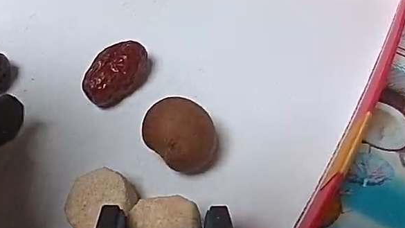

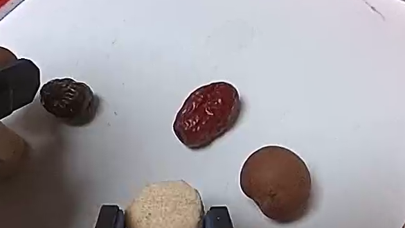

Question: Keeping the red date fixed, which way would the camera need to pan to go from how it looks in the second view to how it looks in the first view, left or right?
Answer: right

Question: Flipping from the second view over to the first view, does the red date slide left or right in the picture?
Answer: left

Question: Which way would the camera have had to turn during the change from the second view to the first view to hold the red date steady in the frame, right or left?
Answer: left

